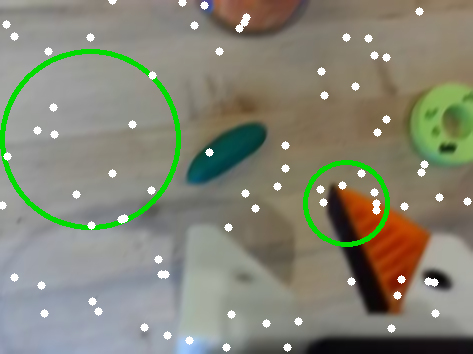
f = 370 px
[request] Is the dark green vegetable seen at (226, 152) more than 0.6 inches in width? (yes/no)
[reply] yes
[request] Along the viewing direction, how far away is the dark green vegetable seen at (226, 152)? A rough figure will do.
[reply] 14 inches
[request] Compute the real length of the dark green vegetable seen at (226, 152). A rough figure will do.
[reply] 4 inches
